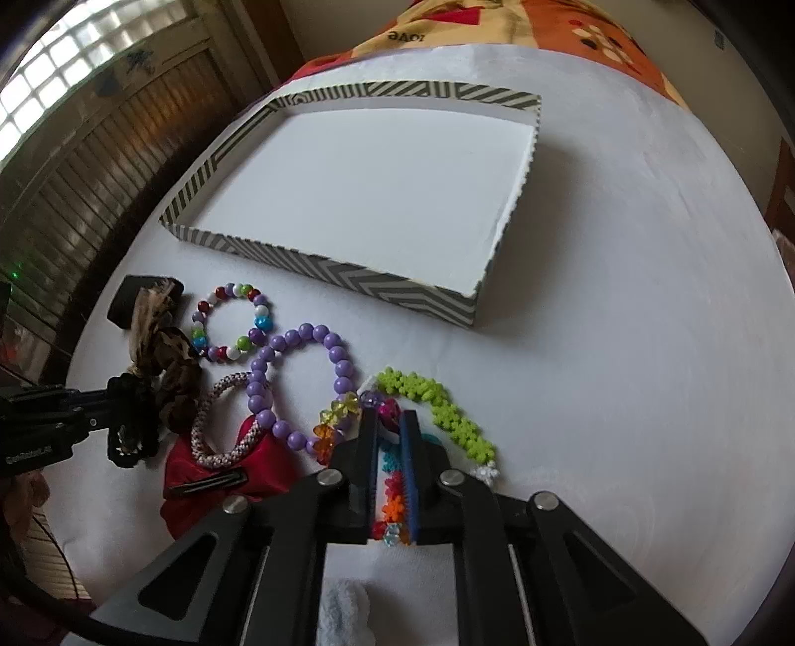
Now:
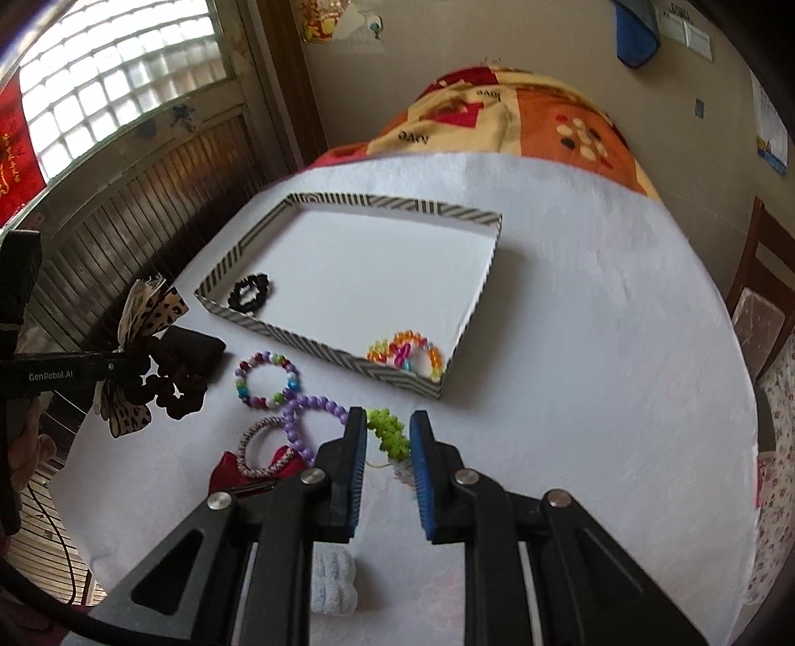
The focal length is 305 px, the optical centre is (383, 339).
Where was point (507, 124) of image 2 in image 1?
[516, 22]
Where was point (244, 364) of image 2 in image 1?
[203, 305]
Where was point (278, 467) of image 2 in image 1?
[241, 450]
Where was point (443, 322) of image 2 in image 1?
[473, 220]
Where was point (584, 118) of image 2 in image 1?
[600, 26]
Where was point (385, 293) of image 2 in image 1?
[386, 189]
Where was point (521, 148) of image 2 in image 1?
[537, 43]
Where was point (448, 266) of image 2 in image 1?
[468, 155]
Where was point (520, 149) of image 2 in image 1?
[536, 44]
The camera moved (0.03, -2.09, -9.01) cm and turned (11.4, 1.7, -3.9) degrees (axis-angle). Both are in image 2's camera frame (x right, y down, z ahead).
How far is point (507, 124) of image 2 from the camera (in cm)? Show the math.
In image 1: (516, 22)
Lens distortion: too large to triangulate
Estimated depth: about 40.5 cm
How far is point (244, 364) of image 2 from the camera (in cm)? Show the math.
In image 1: (203, 305)
Lens distortion: too large to triangulate
Estimated depth: about 29.2 cm
